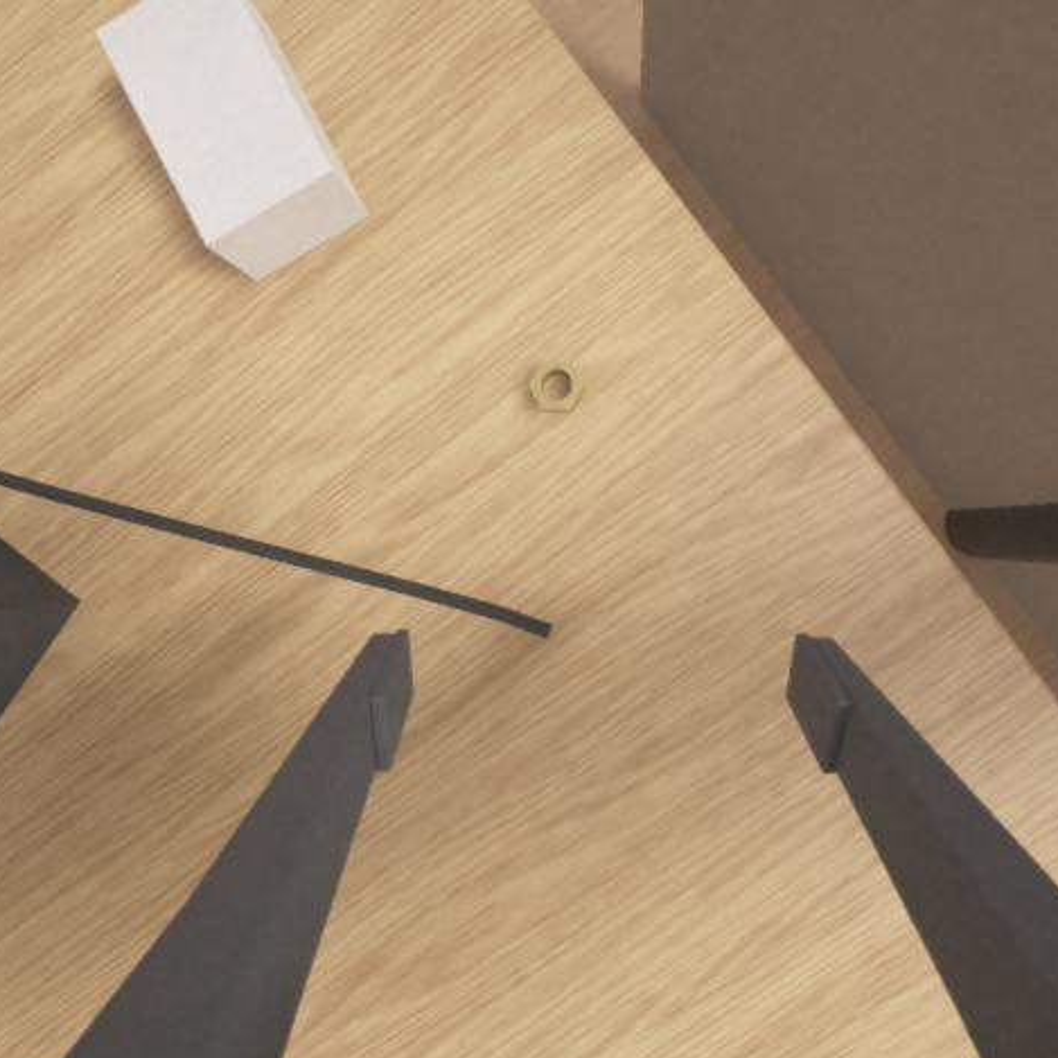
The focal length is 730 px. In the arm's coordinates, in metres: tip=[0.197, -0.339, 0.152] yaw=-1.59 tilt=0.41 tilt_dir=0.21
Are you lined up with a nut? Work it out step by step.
Nut: pixel (547, 375)
Going straight down, the gripper lands at: (611, 608)
Gap right in the image ~ -0.021 m
Gap up in the image ~ 0.078 m
Image right, in the arm's axes = (cos(yaw), sin(yaw)) = (cos(-1.59), sin(-1.59)) = (-0.019, -1.000)
Image up, in the arm's axes = (-sin(yaw), cos(yaw)) = (1.000, -0.019)
Move = gap right * image right + gap up * image up = -0.021 * (-0.019, -1.000) + 0.078 * (1.000, -0.019) = (0.078, 0.020) m
New position = tip + move = (0.197, -0.339) + (0.078, 0.020) = (0.275, -0.319) m
Length of the move = sqrt(0.078**2 + 0.020**2) = 0.081 m
Lined up (within 0.02 m)? 0.081 >= 0.02, so no
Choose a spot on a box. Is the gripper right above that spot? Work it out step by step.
Box: pixel (231, 129)
Going straight down, the gripper lands at: (611, 608)
Gap right in the image ~ -0.116 m
Gap up in the image ~ 0.147 m
Image right, in the arm's axes = (cos(yaw), sin(yaw)) = (cos(-1.59), sin(-1.59)) = (-0.019, -1.000)
Image up, in the arm's axes = (-sin(yaw), cos(yaw)) = (1.000, -0.019)
Move = gap right * image right + gap up * image up = -0.116 * (-0.019, -1.000) + 0.147 * (1.000, -0.019) = (0.149, 0.113) m
New position = tip + move = (0.197, -0.339) + (0.149, 0.113) = (0.346, -0.226) m
Length of the move = sqrt(0.149**2 + 0.113**2) = 0.187 m
Lined up (within 0.02 m)? 0.187 >= 0.02, so no
